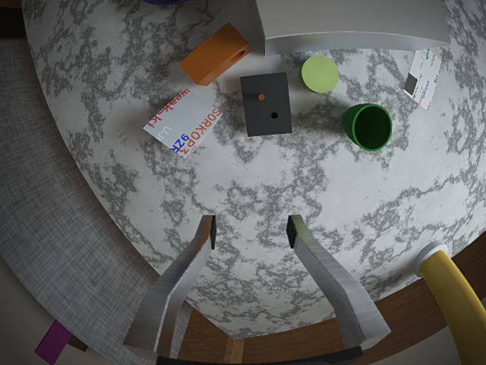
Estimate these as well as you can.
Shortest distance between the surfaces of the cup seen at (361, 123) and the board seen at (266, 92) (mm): 59
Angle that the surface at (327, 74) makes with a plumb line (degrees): 90
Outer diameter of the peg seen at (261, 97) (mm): 6
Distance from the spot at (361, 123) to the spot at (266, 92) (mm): 124
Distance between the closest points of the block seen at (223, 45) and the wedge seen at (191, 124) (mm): 16
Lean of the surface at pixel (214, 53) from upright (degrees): 90
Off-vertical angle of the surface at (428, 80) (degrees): 90
